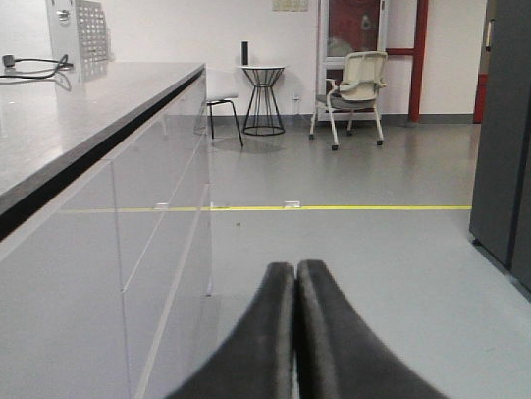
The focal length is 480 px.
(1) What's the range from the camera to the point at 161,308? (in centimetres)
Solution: Approximately 94.0 centimetres
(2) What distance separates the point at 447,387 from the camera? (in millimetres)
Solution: Approximately 1475 millimetres
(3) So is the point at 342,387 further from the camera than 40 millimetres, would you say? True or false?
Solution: True
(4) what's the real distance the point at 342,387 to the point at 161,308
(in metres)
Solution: Approximately 0.912 metres
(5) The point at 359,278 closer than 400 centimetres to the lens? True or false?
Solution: True
